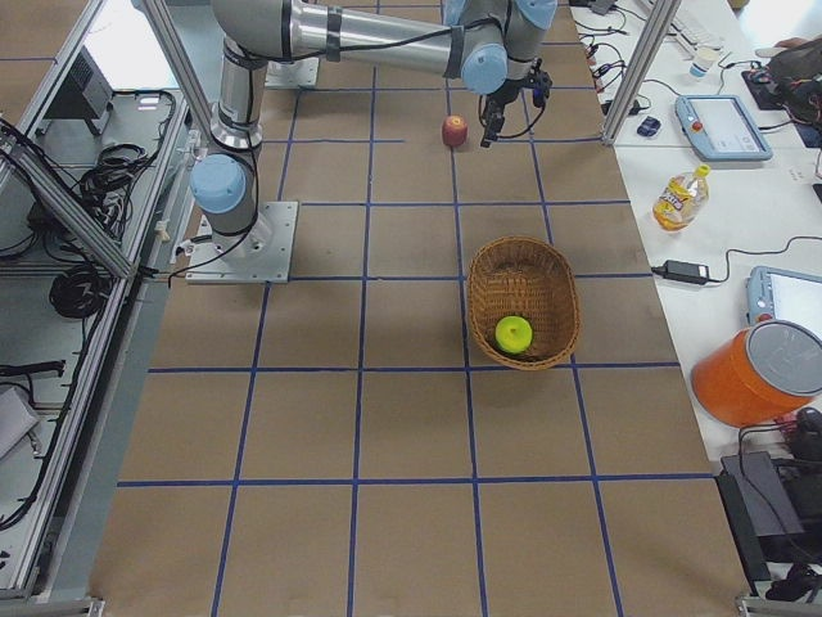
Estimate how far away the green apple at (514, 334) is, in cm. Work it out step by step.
Endpoints: (496, 334), (532, 334)
Actual size ≈ 7.6 cm
Apparent size = 532 - 496 = 36 px
Focal length ≈ 470 px
Distance = focal length * actual size / apparent size = 470 * 7.6 / 36 = 99.2 cm
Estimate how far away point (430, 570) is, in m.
0.868
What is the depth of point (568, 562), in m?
0.873
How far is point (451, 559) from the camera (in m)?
0.878
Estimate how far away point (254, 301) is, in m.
1.152
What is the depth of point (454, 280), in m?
1.178
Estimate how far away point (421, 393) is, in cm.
103.5
